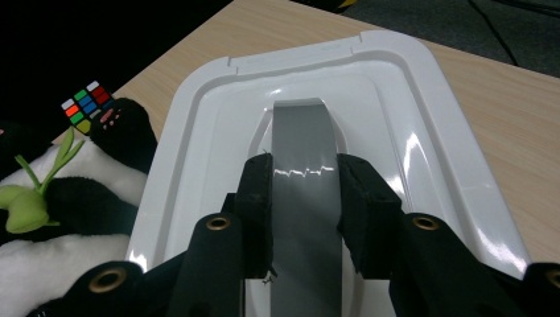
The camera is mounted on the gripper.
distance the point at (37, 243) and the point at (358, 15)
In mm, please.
about 1560 millimetres
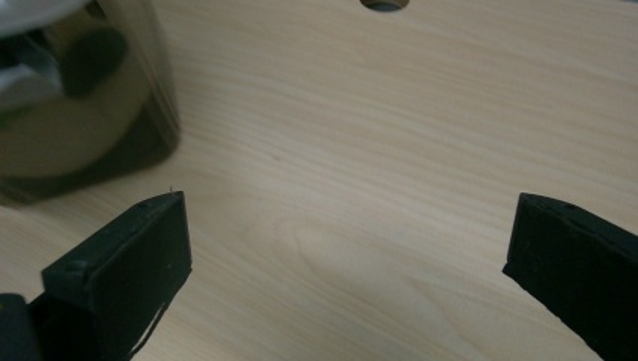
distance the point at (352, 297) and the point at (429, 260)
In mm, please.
about 49 millimetres
